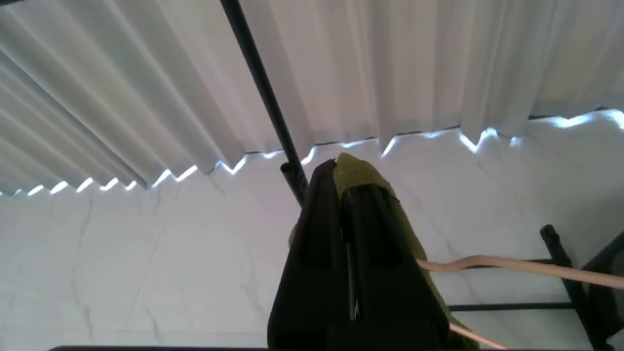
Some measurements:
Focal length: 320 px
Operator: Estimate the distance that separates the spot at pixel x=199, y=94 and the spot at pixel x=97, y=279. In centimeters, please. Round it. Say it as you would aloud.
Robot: One hundred centimetres.
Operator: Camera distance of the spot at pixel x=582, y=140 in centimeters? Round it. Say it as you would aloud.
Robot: One hundred thirty-one centimetres.
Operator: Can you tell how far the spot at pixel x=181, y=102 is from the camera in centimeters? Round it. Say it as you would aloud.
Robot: One hundred thirty-nine centimetres.
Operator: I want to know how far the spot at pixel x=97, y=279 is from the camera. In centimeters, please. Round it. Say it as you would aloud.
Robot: One hundred forty-eight centimetres.
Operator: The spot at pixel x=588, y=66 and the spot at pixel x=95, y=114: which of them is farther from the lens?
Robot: The spot at pixel x=95, y=114.
